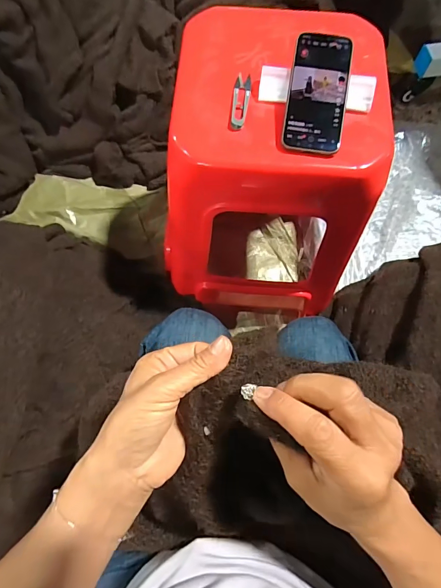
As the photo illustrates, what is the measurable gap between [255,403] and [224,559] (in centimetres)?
21.7

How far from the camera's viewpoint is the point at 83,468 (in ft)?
0.81

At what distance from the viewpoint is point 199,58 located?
0.54 meters

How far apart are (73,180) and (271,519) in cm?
101.1

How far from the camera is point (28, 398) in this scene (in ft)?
1.97

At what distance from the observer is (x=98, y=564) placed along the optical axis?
10.28 inches

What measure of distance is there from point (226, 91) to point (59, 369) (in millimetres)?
526

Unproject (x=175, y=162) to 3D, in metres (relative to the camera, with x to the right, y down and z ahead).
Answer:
(-0.063, -0.182, 0.509)

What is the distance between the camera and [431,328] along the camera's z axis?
0.66 metres

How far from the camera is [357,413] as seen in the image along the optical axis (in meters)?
0.21

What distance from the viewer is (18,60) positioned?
3.019ft

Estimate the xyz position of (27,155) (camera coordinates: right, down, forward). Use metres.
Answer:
(-0.534, -0.381, 1.012)

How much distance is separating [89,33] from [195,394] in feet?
3.18

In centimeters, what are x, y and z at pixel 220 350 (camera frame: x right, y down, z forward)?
(0.0, 4.0, 25.9)

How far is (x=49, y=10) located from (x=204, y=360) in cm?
98.6

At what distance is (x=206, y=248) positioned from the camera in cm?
63.9

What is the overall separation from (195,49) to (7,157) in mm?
683

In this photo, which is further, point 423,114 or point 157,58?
point 423,114

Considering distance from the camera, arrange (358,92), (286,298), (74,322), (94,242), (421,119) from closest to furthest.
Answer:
1. (358,92)
2. (74,322)
3. (286,298)
4. (94,242)
5. (421,119)

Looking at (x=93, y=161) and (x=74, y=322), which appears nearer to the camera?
(x=74, y=322)

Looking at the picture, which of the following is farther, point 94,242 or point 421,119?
point 421,119

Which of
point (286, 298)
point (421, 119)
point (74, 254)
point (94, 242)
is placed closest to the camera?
point (74, 254)

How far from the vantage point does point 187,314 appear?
1.637 feet
